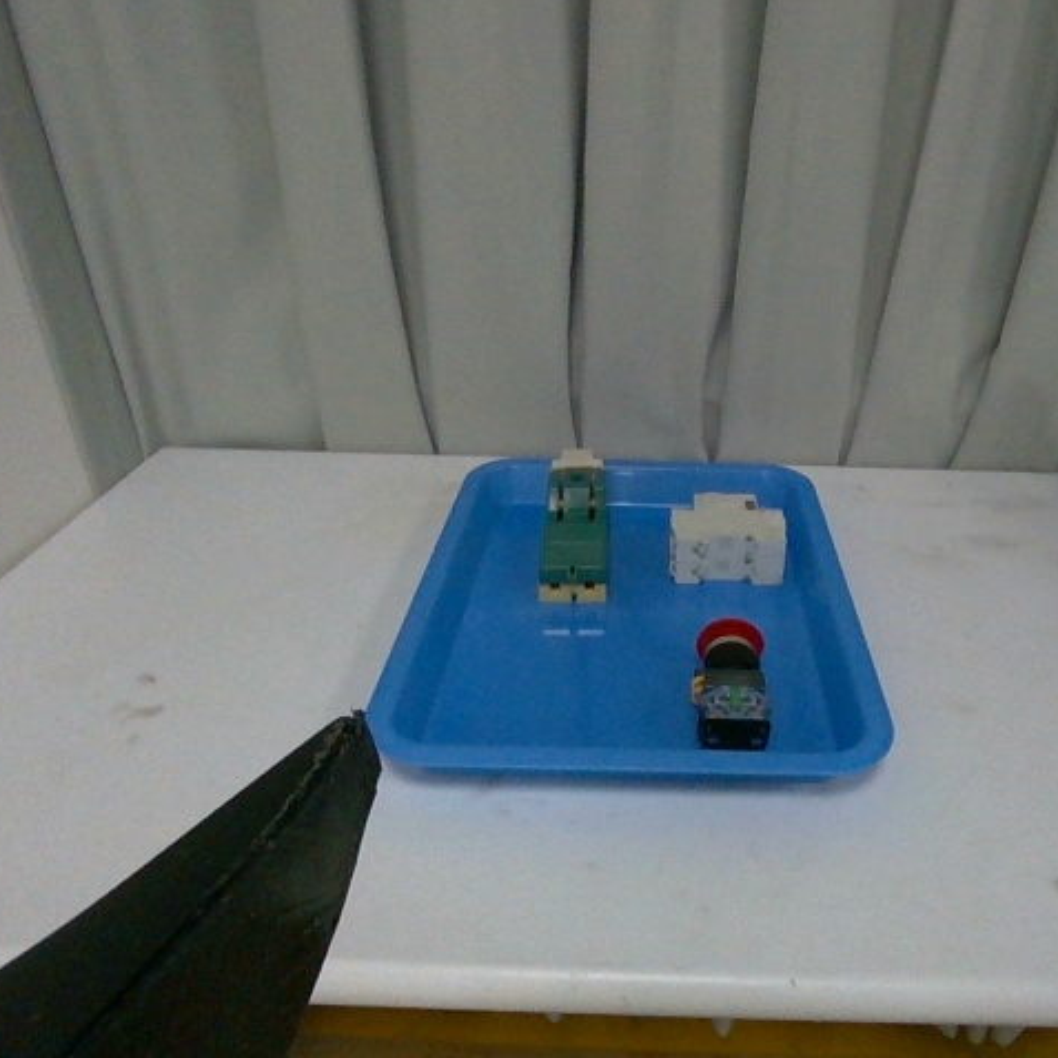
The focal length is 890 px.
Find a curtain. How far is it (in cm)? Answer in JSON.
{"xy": [486, 214], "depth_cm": 63.2}
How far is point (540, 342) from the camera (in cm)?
69.1
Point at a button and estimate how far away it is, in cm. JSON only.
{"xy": [730, 688], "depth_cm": 46.1}
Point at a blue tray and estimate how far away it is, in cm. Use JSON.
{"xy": [486, 688], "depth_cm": 50.7}
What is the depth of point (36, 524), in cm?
63.9
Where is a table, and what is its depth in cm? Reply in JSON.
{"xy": [977, 881], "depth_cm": 40.1}
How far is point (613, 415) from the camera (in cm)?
72.7
